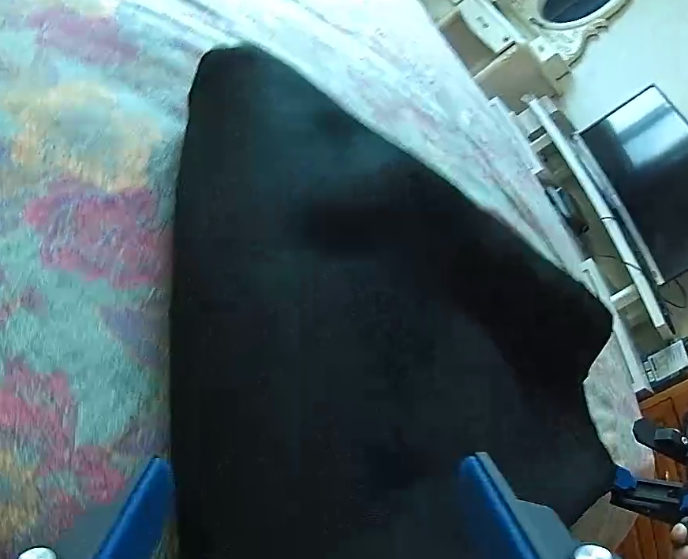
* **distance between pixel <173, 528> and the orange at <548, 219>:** No orange in this image.
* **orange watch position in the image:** Orange watch not visible.
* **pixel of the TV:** <667, 187>
